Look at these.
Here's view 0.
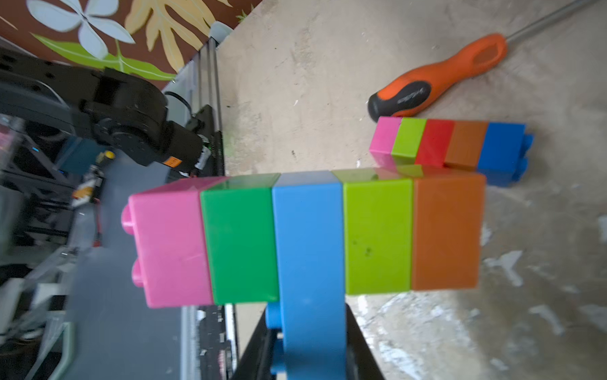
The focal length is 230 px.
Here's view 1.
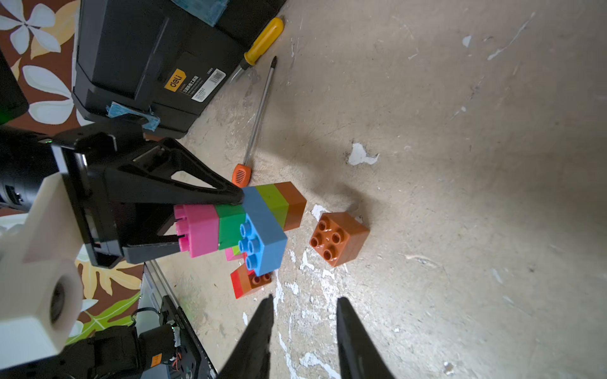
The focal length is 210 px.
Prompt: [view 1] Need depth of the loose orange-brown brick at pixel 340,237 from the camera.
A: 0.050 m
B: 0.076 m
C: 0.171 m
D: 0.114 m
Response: C

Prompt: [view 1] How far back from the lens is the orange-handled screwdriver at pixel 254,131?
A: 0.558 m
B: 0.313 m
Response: B

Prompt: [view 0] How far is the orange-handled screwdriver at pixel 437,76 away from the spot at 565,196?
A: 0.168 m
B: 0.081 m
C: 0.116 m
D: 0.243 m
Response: C

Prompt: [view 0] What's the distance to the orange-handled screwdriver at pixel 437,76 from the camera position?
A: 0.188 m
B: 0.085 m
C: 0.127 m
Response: A

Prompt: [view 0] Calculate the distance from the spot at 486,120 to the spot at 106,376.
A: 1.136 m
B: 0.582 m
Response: B

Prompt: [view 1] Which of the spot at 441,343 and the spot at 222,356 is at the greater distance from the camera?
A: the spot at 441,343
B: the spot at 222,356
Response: B

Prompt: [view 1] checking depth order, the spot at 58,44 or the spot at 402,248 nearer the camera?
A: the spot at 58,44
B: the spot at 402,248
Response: B

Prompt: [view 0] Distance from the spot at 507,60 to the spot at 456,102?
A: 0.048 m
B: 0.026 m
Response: A

